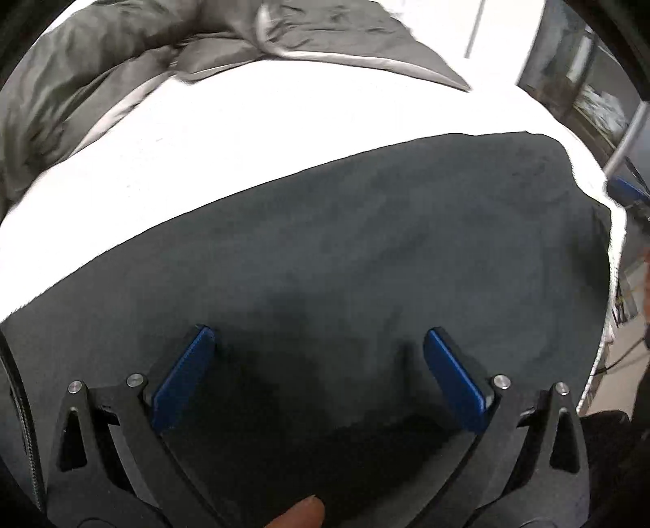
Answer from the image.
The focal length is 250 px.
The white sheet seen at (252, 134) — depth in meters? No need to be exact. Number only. 0.24
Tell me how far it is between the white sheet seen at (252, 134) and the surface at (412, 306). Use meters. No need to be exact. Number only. 0.23
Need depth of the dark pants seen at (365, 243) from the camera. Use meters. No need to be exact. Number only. 0.16
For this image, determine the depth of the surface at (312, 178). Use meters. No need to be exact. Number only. 0.18
